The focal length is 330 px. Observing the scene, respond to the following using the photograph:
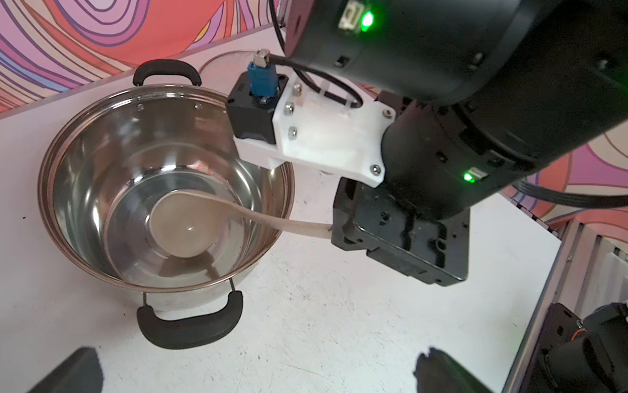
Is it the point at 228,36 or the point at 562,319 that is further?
the point at 228,36

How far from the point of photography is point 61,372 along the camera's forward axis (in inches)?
2.92

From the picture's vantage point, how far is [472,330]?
1.578 feet

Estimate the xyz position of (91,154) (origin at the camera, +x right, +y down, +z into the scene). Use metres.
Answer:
(-0.251, -0.043, 0.333)

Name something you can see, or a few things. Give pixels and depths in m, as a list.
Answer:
- steel pot [91,177]: 0.340 m

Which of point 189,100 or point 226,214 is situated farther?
point 226,214

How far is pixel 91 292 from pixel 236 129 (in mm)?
294

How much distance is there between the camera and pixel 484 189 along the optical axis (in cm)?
16.2

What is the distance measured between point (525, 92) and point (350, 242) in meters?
0.10

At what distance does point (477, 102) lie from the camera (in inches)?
5.29

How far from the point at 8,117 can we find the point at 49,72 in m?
0.09

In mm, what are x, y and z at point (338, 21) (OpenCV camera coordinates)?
(6, -43, 87)

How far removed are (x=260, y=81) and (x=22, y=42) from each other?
1.639 ft

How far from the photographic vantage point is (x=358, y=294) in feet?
1.49

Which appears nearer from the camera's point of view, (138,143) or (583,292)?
(138,143)

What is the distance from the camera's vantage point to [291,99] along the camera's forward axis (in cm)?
18.0

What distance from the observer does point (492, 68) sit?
10.3 cm

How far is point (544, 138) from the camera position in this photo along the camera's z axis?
0.13 m
